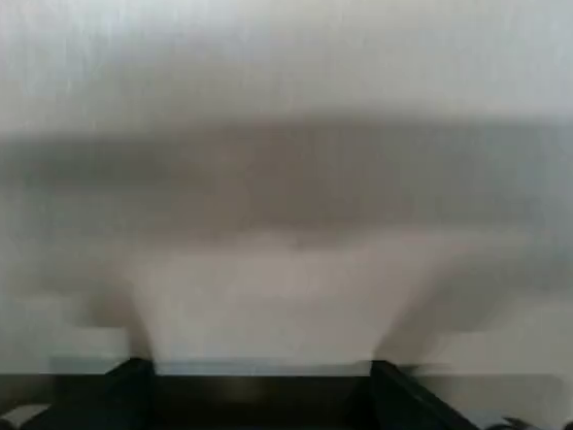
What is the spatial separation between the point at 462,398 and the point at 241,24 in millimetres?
133

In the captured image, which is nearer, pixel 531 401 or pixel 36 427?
pixel 36 427

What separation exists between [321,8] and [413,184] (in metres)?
0.05

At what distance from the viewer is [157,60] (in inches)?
4.08

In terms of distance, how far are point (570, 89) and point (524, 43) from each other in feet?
0.06

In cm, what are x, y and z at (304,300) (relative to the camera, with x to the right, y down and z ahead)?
(0.6, 2.6, 12.3)

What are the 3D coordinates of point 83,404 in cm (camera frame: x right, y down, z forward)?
(-5.3, 4.9, 10.3)

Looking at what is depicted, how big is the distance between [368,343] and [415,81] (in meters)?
0.08

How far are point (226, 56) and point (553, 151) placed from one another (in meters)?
0.09

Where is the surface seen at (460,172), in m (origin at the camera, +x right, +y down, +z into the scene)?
(0.049, -0.012, 0.111)

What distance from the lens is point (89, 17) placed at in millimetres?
103

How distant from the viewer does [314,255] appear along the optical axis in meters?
0.12

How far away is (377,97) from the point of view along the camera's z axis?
0.342 ft

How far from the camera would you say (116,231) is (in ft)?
0.39

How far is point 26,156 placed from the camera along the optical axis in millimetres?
113

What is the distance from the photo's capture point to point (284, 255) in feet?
0.38

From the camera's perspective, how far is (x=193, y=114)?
0.351ft

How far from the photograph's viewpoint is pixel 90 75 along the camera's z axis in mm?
107

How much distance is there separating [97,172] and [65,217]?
0.02 m

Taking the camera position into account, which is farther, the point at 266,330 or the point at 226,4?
the point at 266,330

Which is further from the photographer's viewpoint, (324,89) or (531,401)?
(531,401)
